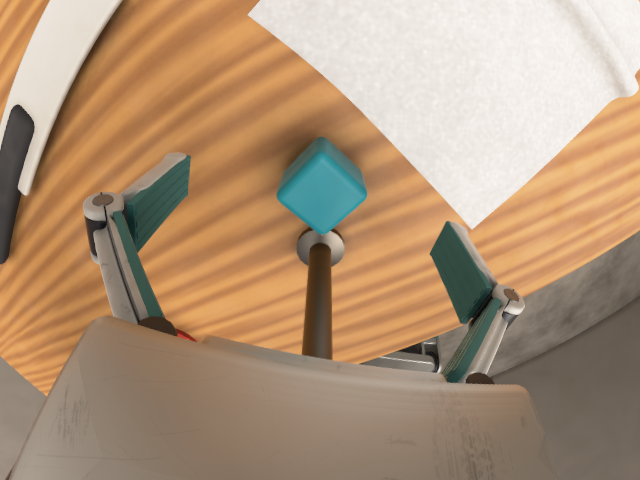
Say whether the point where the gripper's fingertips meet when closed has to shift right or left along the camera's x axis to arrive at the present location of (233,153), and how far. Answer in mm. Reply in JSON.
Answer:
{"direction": "left", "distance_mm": 57}

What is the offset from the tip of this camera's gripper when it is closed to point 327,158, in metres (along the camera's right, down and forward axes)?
(0.005, -0.025, -0.005)

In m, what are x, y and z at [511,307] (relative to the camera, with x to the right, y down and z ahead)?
(0.081, 0.028, 0.117)

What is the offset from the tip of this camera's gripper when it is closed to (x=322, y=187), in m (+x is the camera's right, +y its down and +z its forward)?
(0.002, -0.010, 0.003)

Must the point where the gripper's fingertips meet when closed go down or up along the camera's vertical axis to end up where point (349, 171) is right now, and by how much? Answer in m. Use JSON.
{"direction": "up", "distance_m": 0.020}

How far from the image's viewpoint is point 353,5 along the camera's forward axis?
15.1 cm

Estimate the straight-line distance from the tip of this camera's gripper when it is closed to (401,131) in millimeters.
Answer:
77

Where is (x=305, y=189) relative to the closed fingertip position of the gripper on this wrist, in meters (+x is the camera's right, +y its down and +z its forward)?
(-0.007, -0.009, 0.003)

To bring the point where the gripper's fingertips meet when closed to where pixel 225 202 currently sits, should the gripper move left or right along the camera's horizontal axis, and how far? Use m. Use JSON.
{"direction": "left", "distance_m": 0.067}

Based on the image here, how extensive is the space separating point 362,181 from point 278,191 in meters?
0.049

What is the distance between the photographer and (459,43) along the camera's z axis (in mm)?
159

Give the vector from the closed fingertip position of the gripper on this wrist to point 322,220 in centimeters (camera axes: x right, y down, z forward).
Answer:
(0.2, 0.7, 1.4)

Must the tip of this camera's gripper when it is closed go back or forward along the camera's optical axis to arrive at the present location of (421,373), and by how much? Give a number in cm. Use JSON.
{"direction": "back", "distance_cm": 10.7}

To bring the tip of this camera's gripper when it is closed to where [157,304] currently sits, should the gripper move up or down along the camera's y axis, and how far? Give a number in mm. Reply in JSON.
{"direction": "down", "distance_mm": 35}

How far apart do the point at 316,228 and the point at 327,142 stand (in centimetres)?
5.2

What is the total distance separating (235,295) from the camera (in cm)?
27.4

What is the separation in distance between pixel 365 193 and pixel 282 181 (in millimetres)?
49

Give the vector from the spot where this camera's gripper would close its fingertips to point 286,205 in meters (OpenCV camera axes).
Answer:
(-0.018, -0.001, 0.010)

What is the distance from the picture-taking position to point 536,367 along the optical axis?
159.3cm

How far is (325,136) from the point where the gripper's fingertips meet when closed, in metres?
0.054
